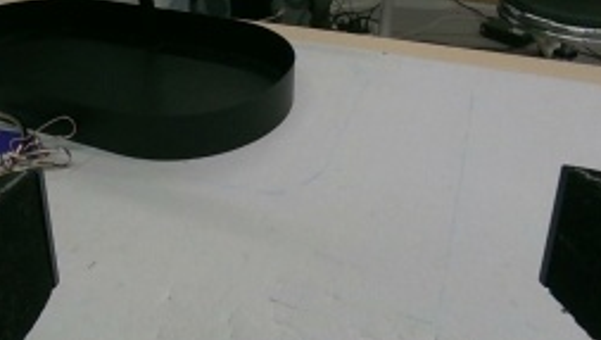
> Of the two, point (165,227) and point (559,29), which one is farther back?
a. point (165,227)
b. point (559,29)
b. point (559,29)
> Of the two, point (307,224) and point (405,110), which one is farther back?
a. point (307,224)
b. point (405,110)
b. point (405,110)
> Of the two, point (492,250) and point (89,65), which one is farther back?
a. point (89,65)
b. point (492,250)
a. point (89,65)
